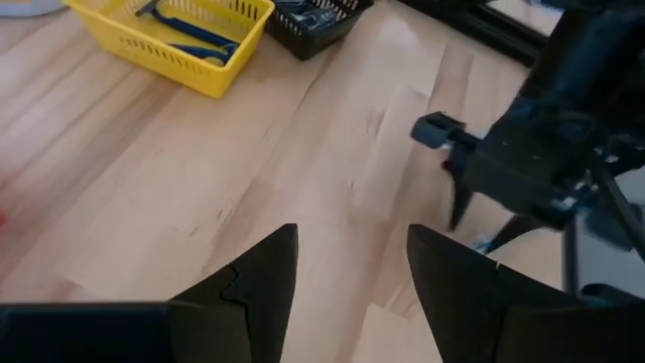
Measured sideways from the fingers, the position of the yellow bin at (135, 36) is 17.3 cm to the left.
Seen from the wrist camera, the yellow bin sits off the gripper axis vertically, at 8.0 cm up.
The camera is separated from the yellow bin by 27.6 cm.
